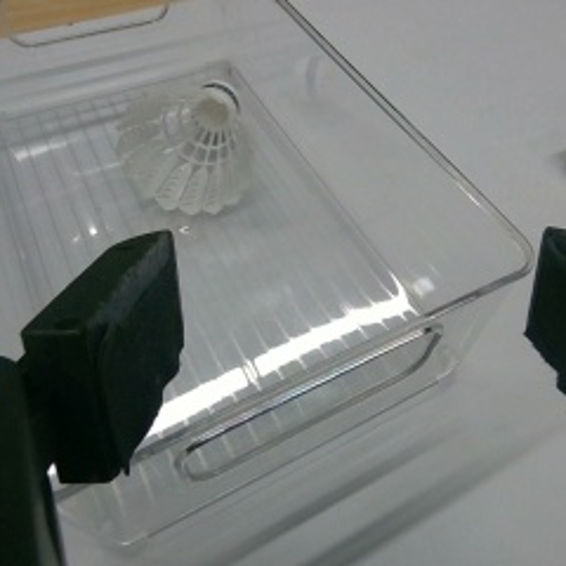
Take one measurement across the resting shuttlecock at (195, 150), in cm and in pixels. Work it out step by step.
Physical size ≈ 6.7 cm
Edge pixels: (123, 163), (246, 142)
Apparent size = sqrt((246 - 123)^2 + (163 - 142)^2) = 125 px
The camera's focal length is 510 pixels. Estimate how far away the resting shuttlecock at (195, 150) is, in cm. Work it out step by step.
Distance from the camera = focal length * physical size / apparent size = 510 * 6.7 / 125 = 27.3 cm
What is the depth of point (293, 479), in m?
0.19
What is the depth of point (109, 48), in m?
0.34
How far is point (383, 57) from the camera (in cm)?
35.9
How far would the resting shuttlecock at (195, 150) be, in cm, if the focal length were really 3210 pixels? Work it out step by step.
Distance from the camera = focal length * physical size / apparent size = 3210 * 6.7 / 125 = 172.1 cm
